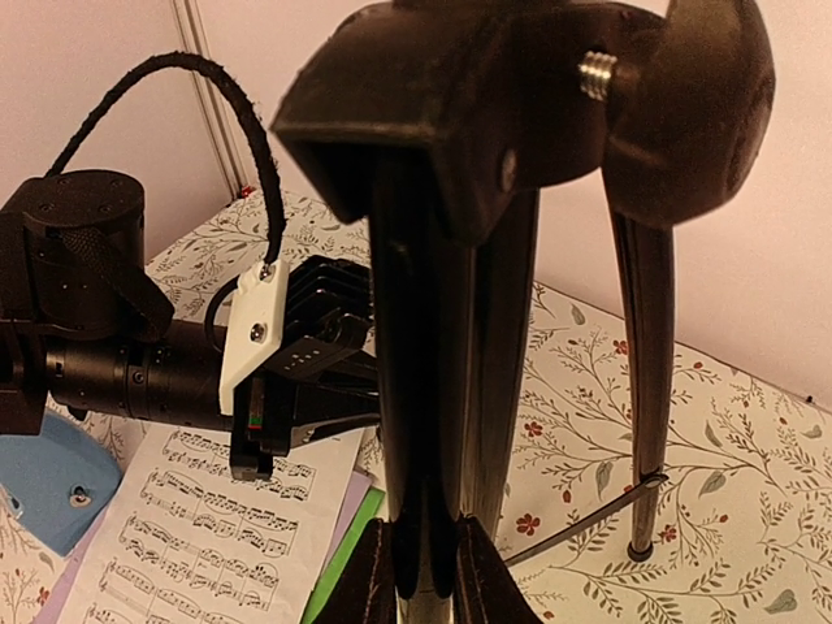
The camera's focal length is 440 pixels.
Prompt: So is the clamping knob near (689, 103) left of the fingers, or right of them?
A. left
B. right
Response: B

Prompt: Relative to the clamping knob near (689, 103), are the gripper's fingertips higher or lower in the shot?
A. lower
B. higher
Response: A

